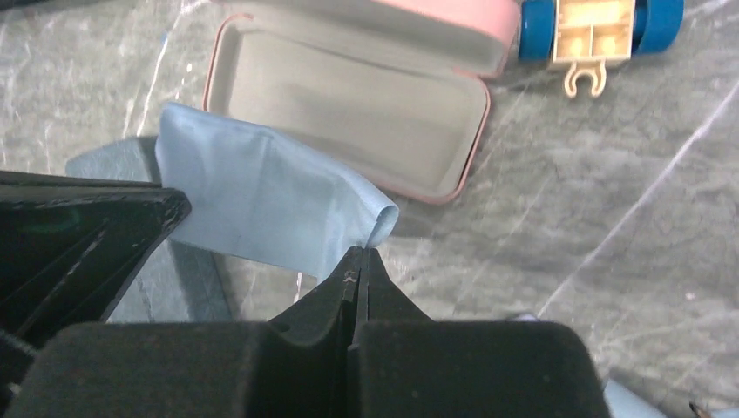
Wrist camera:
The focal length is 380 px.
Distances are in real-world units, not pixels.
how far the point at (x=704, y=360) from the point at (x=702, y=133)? 0.115 metres
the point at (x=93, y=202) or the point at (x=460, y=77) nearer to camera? the point at (x=93, y=202)
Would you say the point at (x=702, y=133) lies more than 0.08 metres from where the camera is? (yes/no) yes
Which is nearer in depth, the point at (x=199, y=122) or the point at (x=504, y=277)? the point at (x=199, y=122)
